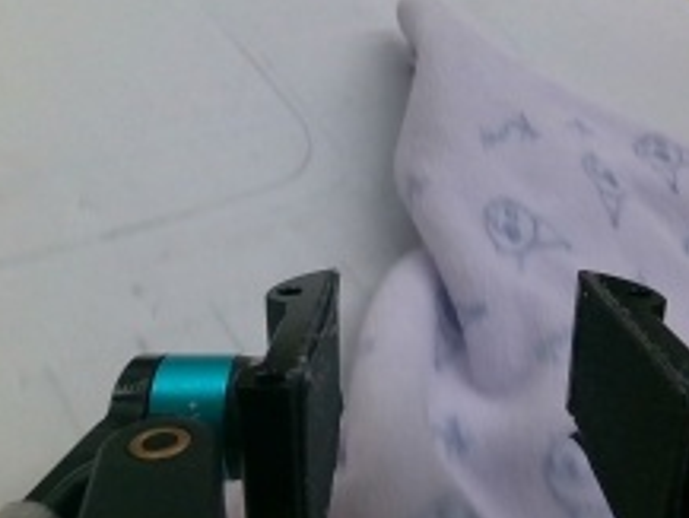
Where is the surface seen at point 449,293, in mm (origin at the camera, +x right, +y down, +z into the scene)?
(28, 9, 182)

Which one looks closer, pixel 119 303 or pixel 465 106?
pixel 119 303

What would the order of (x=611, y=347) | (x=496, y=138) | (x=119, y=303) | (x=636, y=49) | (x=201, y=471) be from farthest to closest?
(x=636, y=49) → (x=496, y=138) → (x=119, y=303) → (x=611, y=347) → (x=201, y=471)

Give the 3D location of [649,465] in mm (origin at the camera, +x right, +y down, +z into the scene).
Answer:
(34, 23, 74)

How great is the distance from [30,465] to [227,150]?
0.107 metres

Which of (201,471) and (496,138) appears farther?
(496,138)

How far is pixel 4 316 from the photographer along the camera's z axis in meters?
0.153

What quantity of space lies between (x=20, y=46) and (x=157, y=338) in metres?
0.112

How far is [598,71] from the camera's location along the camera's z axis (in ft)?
1.053

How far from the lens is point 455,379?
0.167 m

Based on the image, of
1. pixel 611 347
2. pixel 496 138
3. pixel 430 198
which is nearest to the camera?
pixel 611 347

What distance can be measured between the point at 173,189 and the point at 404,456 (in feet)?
0.343

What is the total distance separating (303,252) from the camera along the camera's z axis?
0.189m

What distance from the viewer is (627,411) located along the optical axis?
81 mm

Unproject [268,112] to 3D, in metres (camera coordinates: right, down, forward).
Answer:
(-0.024, -0.047, 0.227)

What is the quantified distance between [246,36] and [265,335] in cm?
13.1

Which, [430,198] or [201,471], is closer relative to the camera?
[201,471]

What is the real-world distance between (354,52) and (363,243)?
0.333ft

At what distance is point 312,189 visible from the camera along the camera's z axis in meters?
0.208

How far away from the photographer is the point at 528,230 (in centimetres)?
19.7

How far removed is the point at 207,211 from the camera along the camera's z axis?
7.49 inches

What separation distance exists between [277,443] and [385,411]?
68 millimetres

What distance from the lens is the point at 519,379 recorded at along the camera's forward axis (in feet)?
0.537
